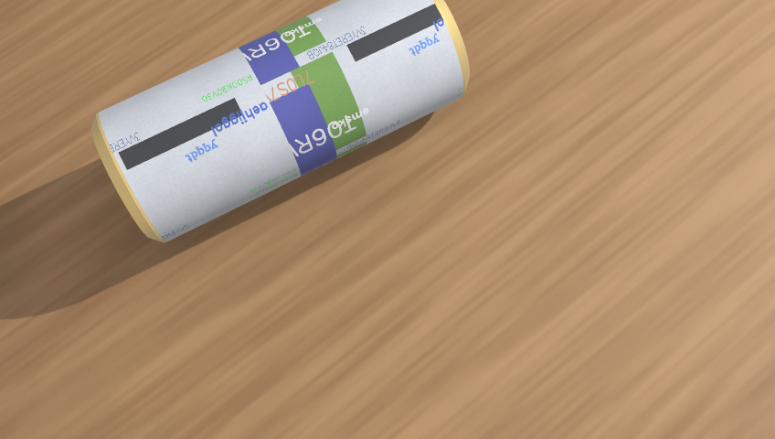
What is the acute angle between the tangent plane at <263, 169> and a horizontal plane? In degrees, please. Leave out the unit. 75
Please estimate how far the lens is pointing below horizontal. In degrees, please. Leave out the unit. 64
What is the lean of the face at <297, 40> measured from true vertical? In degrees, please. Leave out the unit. 79
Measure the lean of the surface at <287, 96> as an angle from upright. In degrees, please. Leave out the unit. 62
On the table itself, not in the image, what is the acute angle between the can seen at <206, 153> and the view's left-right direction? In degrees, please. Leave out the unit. 27
